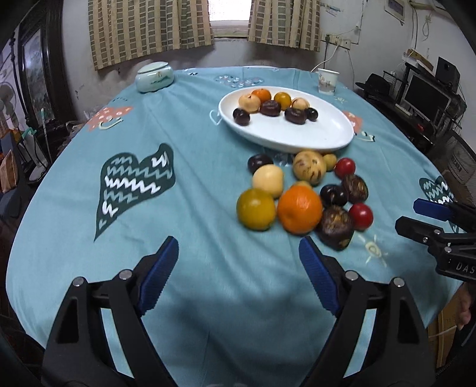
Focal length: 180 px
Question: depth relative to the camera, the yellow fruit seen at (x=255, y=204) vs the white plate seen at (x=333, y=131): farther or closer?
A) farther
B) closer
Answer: B)

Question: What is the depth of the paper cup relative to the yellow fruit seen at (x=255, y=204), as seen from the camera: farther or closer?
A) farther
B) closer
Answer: A)

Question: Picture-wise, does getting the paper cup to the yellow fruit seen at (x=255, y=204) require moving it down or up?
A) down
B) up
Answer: A)

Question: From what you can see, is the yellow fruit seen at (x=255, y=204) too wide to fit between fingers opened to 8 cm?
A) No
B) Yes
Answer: A)

